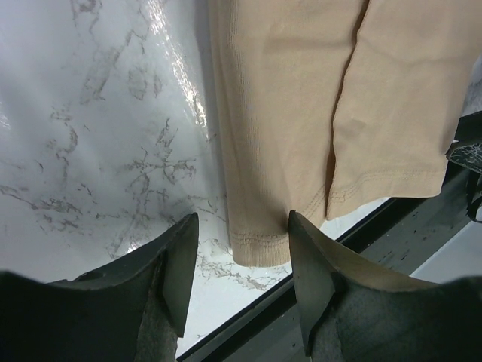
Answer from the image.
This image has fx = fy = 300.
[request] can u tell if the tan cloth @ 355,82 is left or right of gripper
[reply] I'd say right.
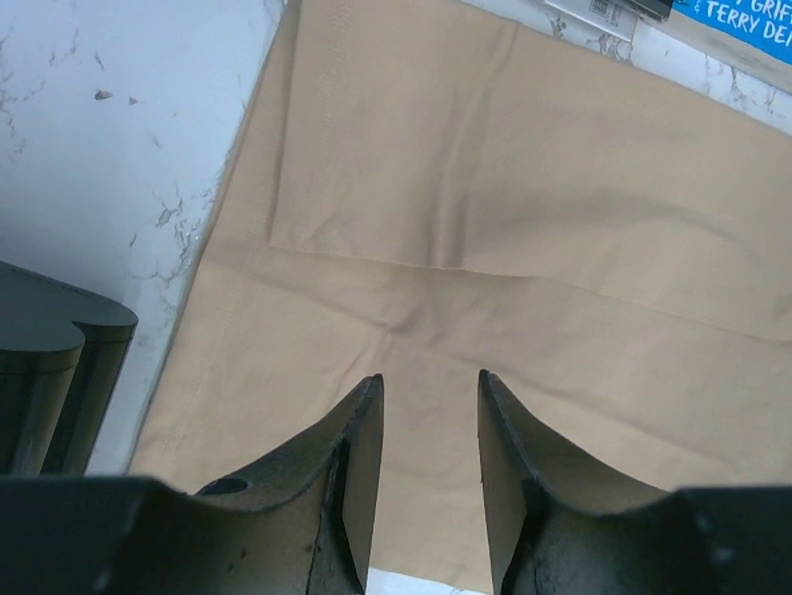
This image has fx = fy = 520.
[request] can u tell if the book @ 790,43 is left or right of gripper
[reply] I'd say right.
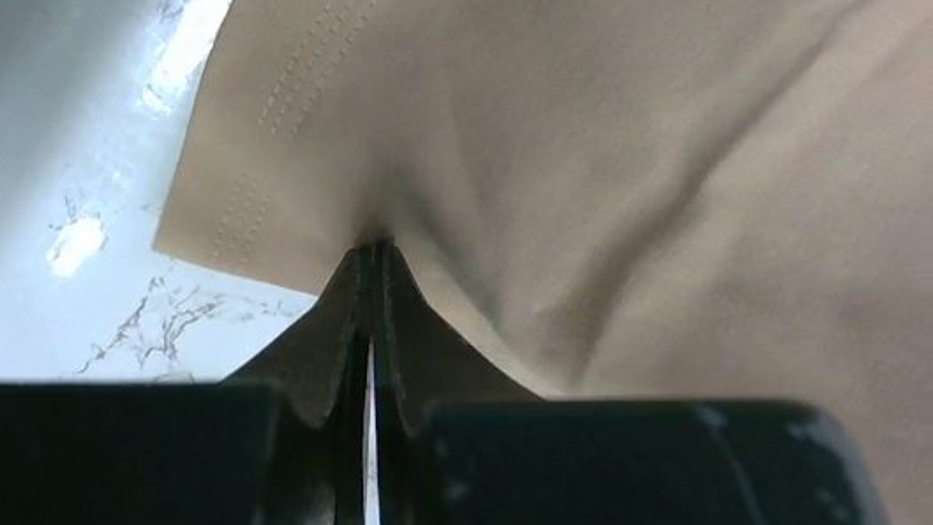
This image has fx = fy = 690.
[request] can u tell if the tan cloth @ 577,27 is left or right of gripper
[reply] I'd say right.
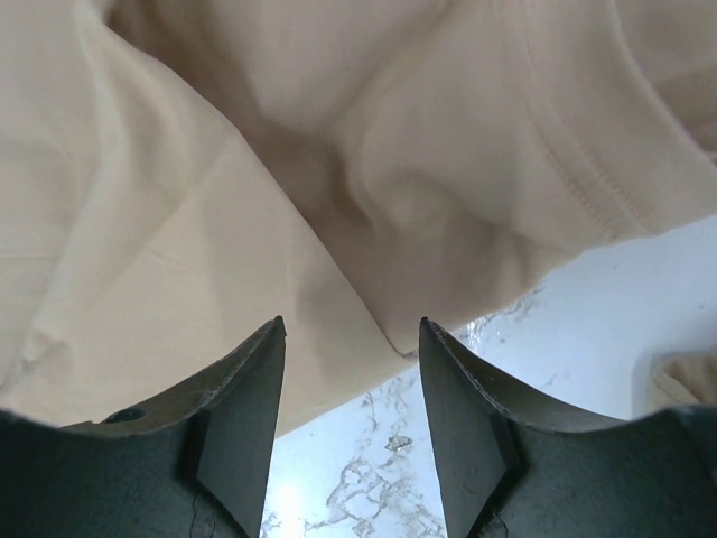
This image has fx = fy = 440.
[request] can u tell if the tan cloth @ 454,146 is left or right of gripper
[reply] I'd say right.
